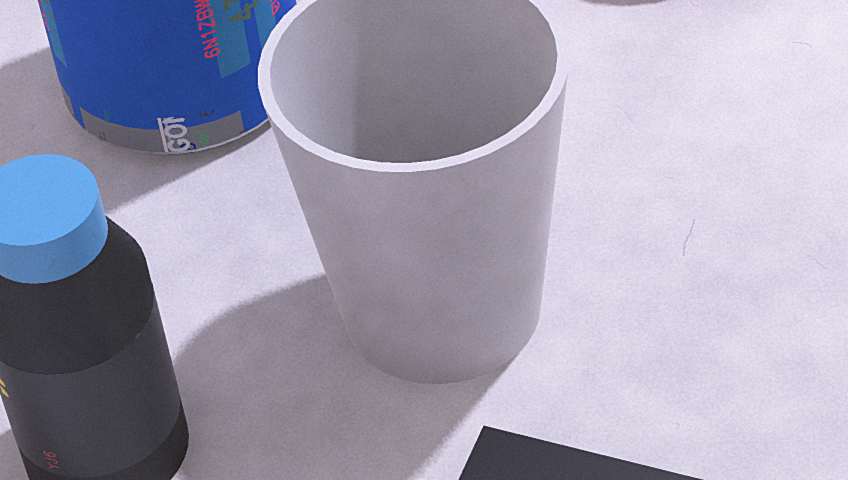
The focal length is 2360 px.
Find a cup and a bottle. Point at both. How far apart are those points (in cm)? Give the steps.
Cup: at (426, 227), depth: about 57.1 cm
Bottle: at (81, 334), depth: about 56.1 cm
Offset across the image: about 8.6 cm
Depth offset = 57.1 - 56.1 = 1.0 cm
Straight-line distance = sqrt(offset across the image^2 + depth offset^2) = sqrt(8.6^2 + 1.0^2) = 8.7 cm
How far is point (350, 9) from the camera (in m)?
0.607
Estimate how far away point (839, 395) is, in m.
0.613
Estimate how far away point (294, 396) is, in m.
0.629
